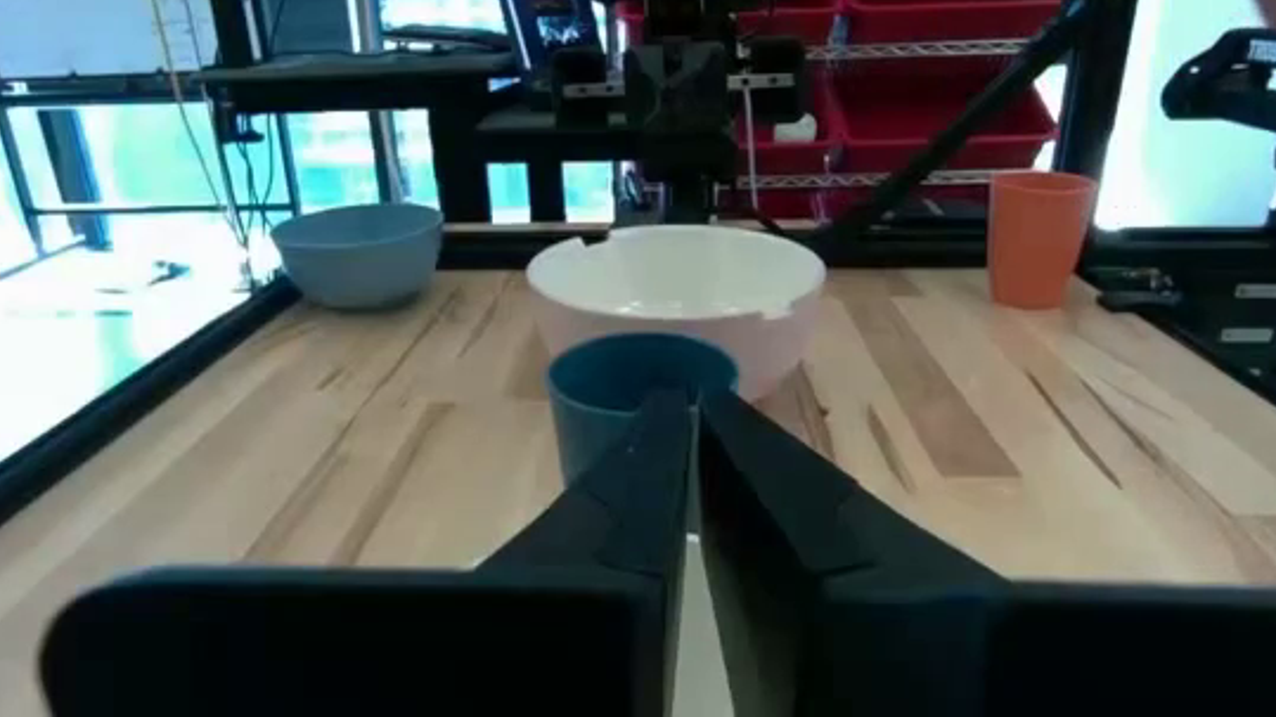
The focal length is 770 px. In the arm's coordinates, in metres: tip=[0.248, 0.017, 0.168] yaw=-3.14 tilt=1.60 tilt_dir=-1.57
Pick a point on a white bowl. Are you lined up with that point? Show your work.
White bowl: pixel (718, 282)
Where the gripper would land, going straight down: below the image
Offset right in the image ≈ 0.057 m
Offset up in the image ≈ 0.419 m
Image right, in the arm's axes = (cos(yaw), sin(yaw)) = (cos(-3.14), sin(-3.14)) = (-1.000, -0.002)
Image up, in the arm's axes = (-sin(yaw), cos(yaw)) = (0.002, -1.000)
Move = offset right × image right + offset up × image up = 0.057 × (-1.000, -0.002) + 0.419 × (0.002, -1.000) = (-0.056, -0.419) m
Goal = tip + move = (0.248, 0.017) + (-0.056, -0.419) = (0.192, -0.402) m
Distance to move = √((-0.056)² + (-0.419)²) = 0.423 m
Lined up (within 0.02 m)? 0.423 ≥ 0.02, so no
